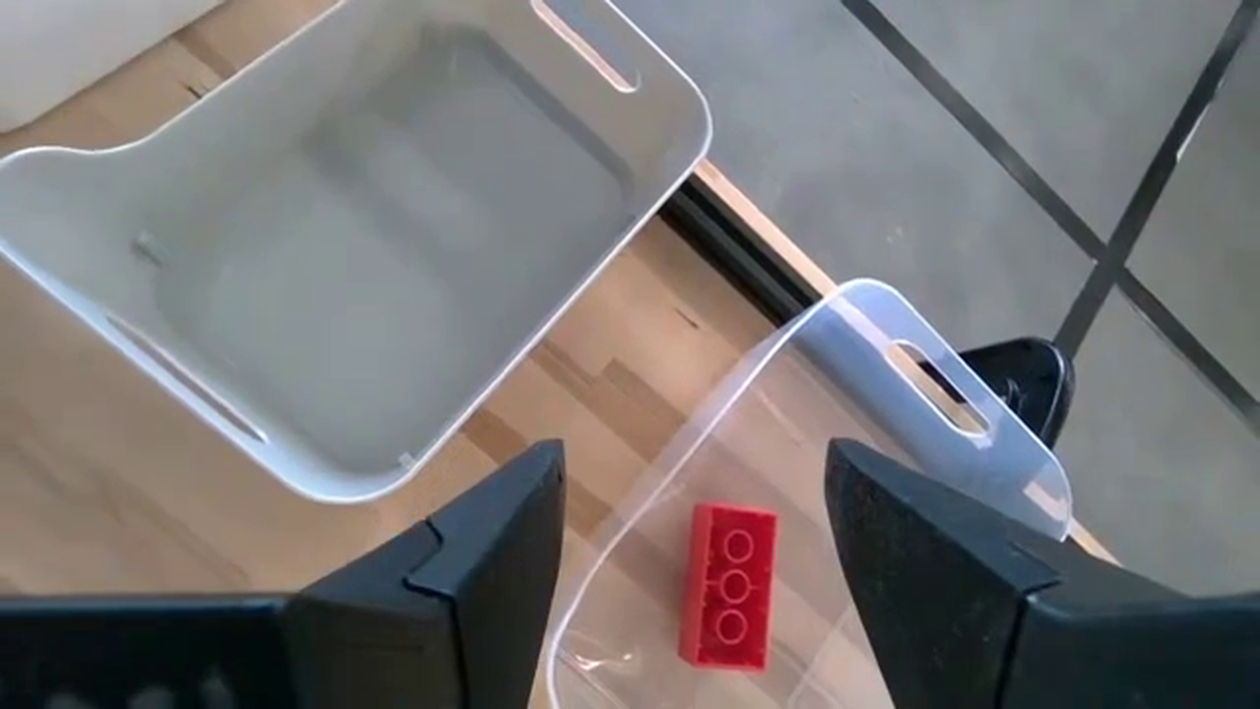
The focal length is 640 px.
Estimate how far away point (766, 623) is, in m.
0.27
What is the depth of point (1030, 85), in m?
1.74
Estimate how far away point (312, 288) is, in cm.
25.9
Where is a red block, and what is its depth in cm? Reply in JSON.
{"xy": [723, 639], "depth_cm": 26.0}
